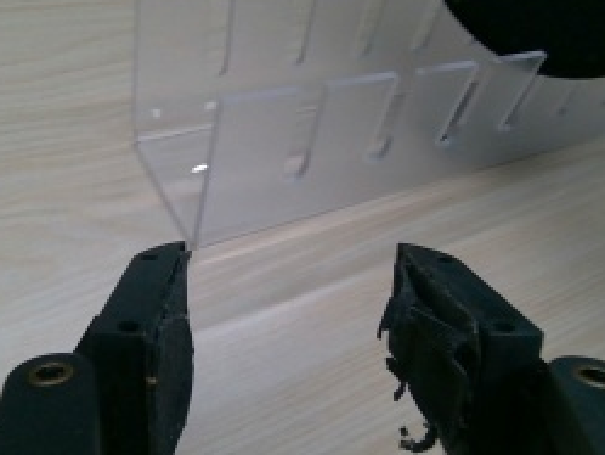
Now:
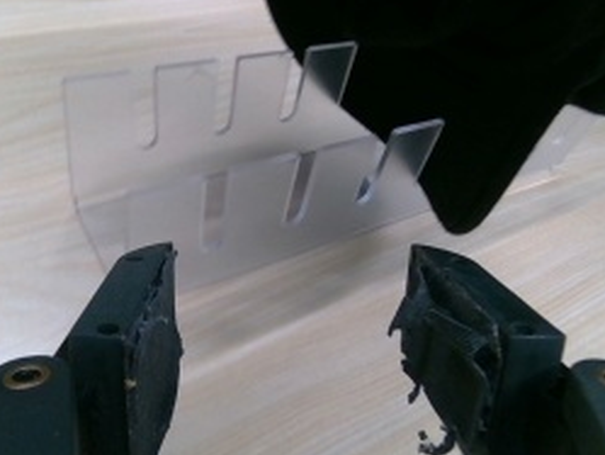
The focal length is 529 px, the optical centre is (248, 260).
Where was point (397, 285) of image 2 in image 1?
[474, 238]
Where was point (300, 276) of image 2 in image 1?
[372, 222]
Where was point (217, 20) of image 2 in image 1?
out of view
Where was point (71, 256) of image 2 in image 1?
[131, 187]
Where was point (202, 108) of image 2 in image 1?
[278, 33]
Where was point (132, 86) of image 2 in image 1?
out of view
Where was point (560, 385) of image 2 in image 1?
on the gripper
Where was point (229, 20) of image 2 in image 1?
out of view
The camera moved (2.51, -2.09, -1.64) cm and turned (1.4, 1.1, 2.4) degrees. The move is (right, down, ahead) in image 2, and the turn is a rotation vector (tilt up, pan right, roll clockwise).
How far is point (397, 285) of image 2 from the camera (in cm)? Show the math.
Match in image 1: (474, 238)
Lens distortion: small
With the camera's turn undone = (474, 238) rotated by (-1.4, -1.1, -2.4) degrees = (461, 242)
Disparity in x = 461 − 397 = 64 px
Pixels from centre = 461 − 248 = 213 px
Depth = (focal length × move right − pixels from centre × move ahead) / disparity = (529 × 2.51 − 213 × (-1.64)) / 64 = (1327.79 − (-349.32)) / 64 = 1677.11 / 64 = 26.2 cm
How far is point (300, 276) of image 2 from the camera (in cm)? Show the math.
Match in image 1: (372, 222)
Lens distortion: small
With the camera's turn undone = (372, 222) rotated by (-1.4, -1.1, -2.4) degrees = (360, 230)
Disparity in x = 360 − 300 = 60 px
Pixels from centre = 360 − 248 = 112 px
Depth = (focal length × move right − pixels from centre × move ahead) / disparity = (529 × 2.51 − 112 × (-1.64)) / 60 = (1327.79 − (-183.68)) / 60 = 1511.47 / 60 = 25.2 cm
